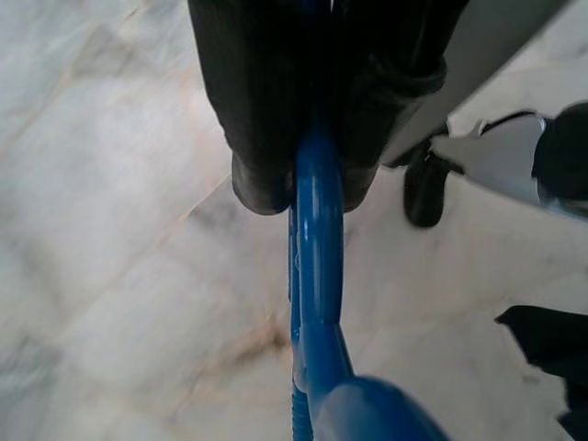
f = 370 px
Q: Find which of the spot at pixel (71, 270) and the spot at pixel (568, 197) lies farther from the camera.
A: spot at pixel (71, 270)
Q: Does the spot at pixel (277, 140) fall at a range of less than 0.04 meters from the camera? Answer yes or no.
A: no
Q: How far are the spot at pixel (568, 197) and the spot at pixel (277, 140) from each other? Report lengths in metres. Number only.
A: 0.339
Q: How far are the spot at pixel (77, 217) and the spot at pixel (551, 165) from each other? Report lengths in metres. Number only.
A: 0.650
